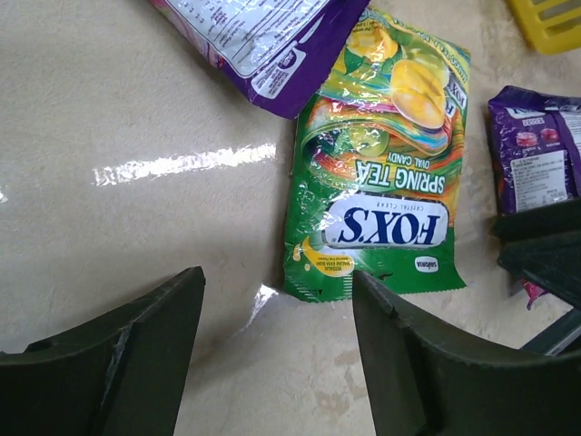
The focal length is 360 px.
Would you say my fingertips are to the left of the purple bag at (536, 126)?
Yes.

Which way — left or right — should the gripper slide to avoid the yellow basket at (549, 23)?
left

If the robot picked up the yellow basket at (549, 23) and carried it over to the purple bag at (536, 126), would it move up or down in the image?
down

